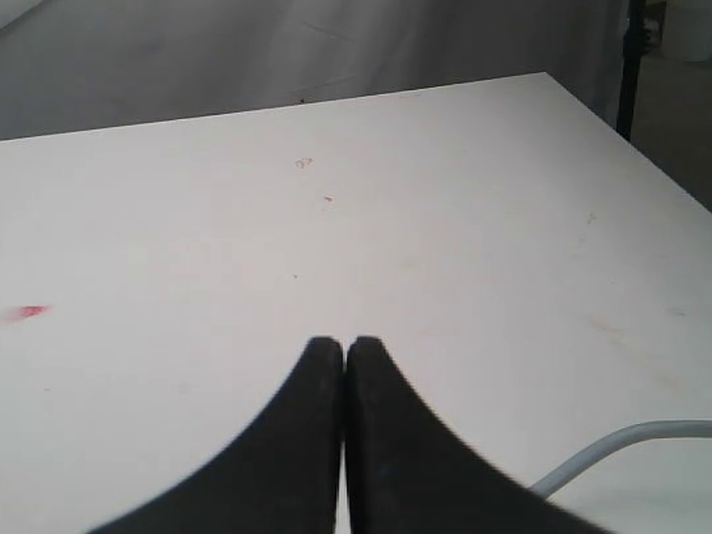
The camera is separated from the spot at pixel (22,148) by 617 mm.
Relative to the camera, the spot at pixel (602,483) sits at a depth of 299 mm.
The spot at pixel (70,128) lies at roughly 918 mm from the camera.
The spot at pixel (241,92) lies at a distance from the spot at pixel (22,148) of about 389 mm.
Comparing the spot at pixel (293,156) and the spot at pixel (380,458), the more distant object is the spot at pixel (293,156).
The spot at pixel (70,128) and the spot at pixel (43,386) are 662 mm apart.
